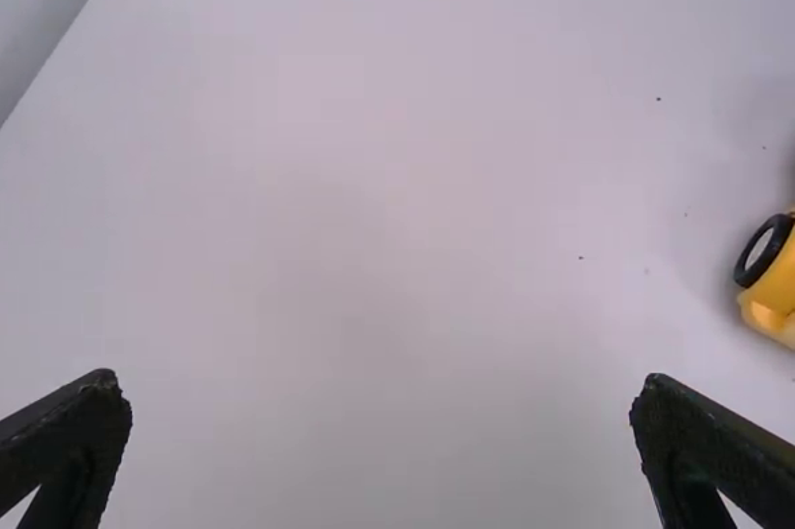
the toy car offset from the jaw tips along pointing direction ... 6.9 centimetres
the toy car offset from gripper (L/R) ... right by 12.2 centimetres
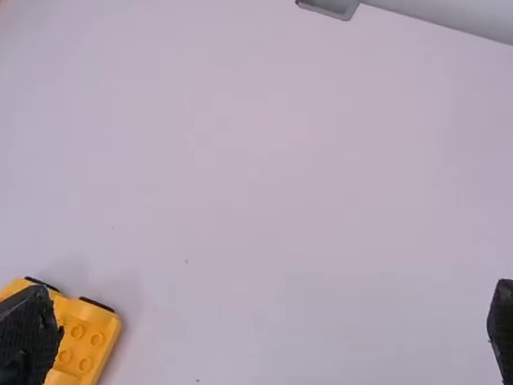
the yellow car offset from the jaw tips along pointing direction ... 14.9 centimetres
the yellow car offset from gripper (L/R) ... left by 12.3 centimetres
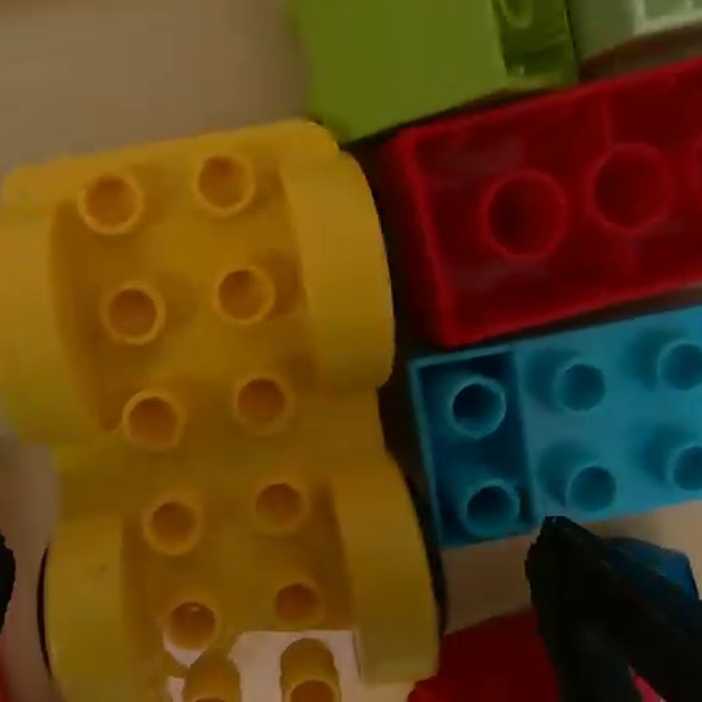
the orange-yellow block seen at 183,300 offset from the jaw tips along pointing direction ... 1.3 centimetres
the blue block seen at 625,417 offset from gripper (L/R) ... right by 5.8 centimetres
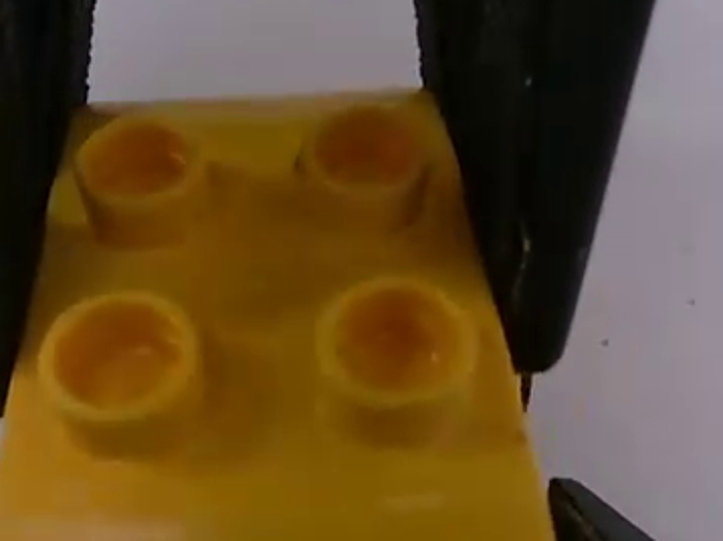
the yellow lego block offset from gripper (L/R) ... left by 0.2 centimetres
